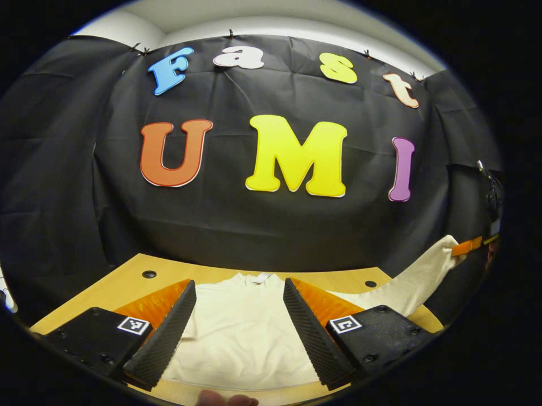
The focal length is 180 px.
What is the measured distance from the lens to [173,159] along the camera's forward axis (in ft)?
1.904

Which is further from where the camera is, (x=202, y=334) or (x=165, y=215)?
(x=165, y=215)

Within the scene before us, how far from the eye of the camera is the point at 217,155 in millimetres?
584

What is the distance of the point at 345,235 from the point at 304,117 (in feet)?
1.702

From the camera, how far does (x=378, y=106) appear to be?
1.936 feet

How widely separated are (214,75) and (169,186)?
1.853 feet

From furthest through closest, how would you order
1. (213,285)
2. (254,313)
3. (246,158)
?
(246,158)
(213,285)
(254,313)

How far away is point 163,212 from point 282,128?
1.824 ft

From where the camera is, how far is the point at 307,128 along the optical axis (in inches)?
22.74

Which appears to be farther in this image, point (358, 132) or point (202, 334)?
point (358, 132)

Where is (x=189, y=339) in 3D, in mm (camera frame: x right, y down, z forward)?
(-148, 315, 236)

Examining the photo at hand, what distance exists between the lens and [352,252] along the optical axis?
0.673 meters

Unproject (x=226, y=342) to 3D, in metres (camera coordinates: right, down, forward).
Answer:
(-0.076, 0.331, 0.260)

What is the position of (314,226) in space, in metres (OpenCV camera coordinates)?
(0.157, 0.093, 0.625)

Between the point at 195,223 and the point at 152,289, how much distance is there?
1.017 ft

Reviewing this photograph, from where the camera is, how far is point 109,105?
1.482ft

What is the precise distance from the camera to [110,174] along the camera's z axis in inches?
20.56

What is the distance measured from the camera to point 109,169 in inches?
20.28

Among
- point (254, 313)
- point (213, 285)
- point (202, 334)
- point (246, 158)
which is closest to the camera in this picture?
point (202, 334)

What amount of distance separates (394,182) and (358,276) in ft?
1.473

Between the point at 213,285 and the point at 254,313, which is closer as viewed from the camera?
the point at 254,313

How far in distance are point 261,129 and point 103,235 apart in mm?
866

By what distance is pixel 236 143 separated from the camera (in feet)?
1.892
